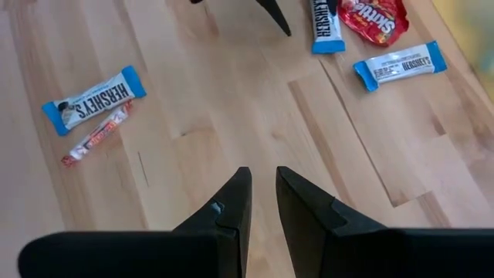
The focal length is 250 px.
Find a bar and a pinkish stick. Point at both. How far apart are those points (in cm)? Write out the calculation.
Bar: at (92, 100), depth ≈ 24.2 cm
Pinkish stick: at (97, 138), depth ≈ 24.0 cm
Offset in the image plane ≈ 3.7 cm
Depth offset = 24.2 - 24.0 = 0.2 cm
Straight-line distance = sqrt(offset in the image plane^2 + depth offset^2) = sqrt(3.7^2 + 0.2^2) = 3.7 cm
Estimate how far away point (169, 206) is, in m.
0.236
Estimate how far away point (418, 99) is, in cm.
26.2
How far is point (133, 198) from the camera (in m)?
0.237
